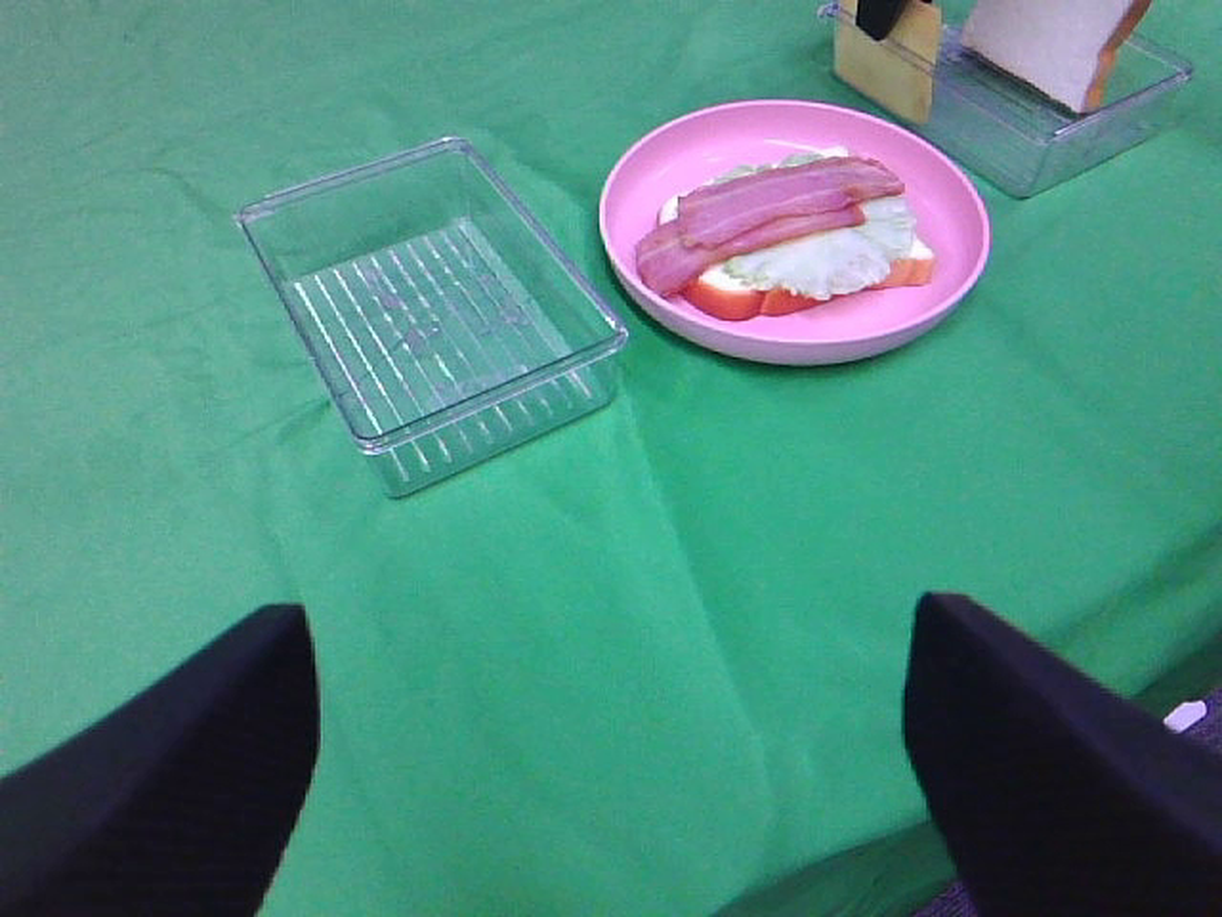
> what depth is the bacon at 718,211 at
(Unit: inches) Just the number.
20.3
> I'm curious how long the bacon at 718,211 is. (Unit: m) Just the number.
0.124
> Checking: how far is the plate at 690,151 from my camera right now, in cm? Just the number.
58.0
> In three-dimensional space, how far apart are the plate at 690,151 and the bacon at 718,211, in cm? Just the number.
8.2
